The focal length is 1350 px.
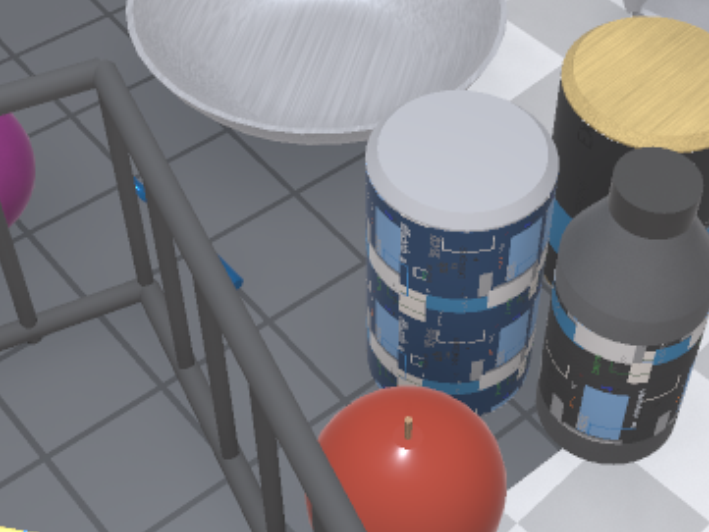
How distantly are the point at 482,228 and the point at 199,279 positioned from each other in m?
0.09

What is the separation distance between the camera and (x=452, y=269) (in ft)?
1.50

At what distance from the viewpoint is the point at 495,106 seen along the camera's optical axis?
0.47m

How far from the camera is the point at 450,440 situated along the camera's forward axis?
45.3cm

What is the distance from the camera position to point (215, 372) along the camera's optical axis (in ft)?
1.53

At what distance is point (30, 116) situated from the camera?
64.2 centimetres

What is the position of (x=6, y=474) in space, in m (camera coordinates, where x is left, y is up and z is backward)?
(0.127, -0.077, -0.522)

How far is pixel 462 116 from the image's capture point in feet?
1.53

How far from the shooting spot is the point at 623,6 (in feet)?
2.27

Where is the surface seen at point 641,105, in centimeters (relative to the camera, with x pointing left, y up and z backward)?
(-10.5, 5.9, -48.8)

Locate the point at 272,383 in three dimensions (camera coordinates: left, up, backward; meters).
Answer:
(0.023, -0.033, -0.388)

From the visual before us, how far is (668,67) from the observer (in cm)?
50.1

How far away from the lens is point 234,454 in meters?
0.51
